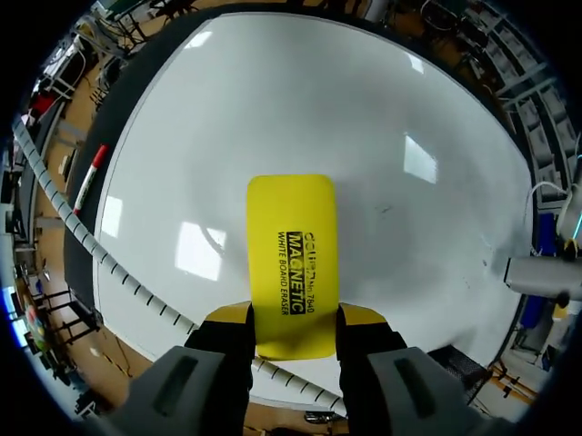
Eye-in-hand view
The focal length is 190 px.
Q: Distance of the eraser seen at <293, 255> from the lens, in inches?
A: 3.6 in.
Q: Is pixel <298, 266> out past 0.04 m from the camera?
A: Yes.
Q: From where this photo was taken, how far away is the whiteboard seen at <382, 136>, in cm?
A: 17.6 cm.
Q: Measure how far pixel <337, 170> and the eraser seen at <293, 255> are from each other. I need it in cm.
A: 11.2 cm.
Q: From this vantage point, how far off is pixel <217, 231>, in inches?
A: 6.5 in.
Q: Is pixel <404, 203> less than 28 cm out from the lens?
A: Yes.
